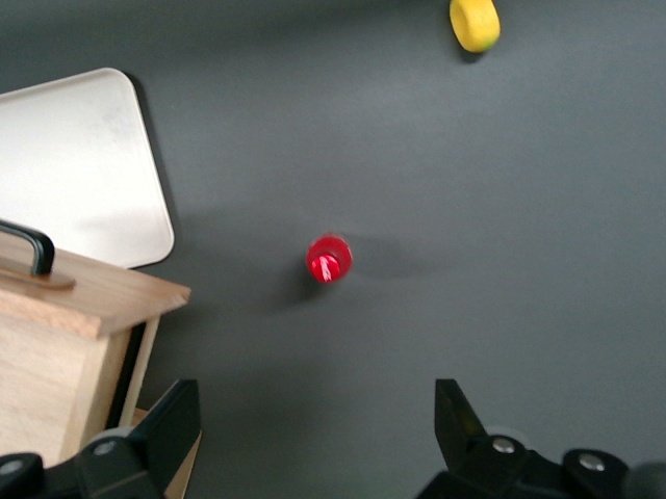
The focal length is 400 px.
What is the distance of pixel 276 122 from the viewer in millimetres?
554

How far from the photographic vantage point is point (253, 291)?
0.57m

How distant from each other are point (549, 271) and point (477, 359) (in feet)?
0.53

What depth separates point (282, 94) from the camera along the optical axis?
1.806ft

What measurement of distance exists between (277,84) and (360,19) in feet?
0.47

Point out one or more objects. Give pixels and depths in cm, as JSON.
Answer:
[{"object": "small red bottle", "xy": [329, 259], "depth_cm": 39.0}]

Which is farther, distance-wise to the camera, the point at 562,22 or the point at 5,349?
the point at 562,22

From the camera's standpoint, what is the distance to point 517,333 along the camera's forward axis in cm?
57.5

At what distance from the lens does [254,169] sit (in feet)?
1.84

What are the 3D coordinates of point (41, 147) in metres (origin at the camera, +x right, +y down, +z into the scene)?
(-0.418, -0.146, 0.560)

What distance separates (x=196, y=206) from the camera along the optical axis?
1.854 ft

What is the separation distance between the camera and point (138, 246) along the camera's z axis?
571mm

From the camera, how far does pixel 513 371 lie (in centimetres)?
58.0

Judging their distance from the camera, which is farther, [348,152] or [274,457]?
[274,457]

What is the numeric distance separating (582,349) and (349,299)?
34.6 cm

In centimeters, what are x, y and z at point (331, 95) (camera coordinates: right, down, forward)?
(-0.9, -21.3, 55.0)

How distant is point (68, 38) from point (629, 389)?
0.94m

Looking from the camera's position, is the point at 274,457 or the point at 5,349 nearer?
the point at 5,349
